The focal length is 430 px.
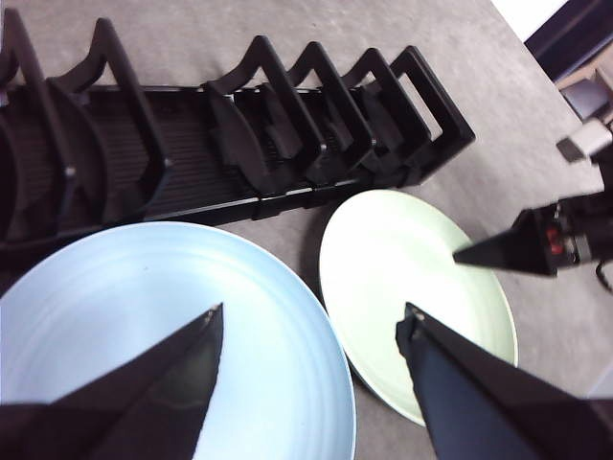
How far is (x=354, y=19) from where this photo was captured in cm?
57.9

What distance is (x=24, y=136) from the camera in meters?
0.258

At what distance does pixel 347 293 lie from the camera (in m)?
0.345

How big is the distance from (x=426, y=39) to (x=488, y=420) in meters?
0.683

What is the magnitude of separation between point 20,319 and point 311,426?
0.174 m

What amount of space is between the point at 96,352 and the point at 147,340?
27 mm

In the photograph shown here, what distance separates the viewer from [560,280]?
51.8 cm

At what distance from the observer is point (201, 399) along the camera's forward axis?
11.1 cm

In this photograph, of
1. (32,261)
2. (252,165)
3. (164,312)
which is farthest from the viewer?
(252,165)

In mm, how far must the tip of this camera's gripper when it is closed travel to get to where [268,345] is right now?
175

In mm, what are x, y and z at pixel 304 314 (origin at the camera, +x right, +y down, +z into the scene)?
(-7, 57, 296)

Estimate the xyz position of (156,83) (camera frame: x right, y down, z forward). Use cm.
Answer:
(-12.7, -11.9, 35.3)

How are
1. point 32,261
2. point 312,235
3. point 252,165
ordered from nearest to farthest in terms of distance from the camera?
point 32,261
point 252,165
point 312,235

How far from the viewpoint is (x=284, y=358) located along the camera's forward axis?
0.289 metres

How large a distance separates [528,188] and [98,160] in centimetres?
53.6

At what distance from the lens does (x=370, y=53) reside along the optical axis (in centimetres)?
40.1

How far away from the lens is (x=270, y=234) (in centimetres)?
33.9

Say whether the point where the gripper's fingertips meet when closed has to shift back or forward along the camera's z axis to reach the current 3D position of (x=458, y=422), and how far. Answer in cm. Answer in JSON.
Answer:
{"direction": "back", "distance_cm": 2.8}

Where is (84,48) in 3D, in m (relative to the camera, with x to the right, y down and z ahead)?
(-0.173, -0.138, 0.330)

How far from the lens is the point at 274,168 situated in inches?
13.44

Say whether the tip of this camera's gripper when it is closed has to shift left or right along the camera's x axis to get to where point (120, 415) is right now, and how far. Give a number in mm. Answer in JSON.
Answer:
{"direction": "left", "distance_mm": 34}

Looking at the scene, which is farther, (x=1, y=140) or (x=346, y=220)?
(x=346, y=220)

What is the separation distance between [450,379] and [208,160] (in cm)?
27.4

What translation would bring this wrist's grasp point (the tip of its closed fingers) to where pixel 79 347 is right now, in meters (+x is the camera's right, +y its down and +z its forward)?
(-0.126, 0.033, 0.111)

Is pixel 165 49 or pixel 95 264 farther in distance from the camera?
pixel 165 49

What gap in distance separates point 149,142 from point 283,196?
12.3cm
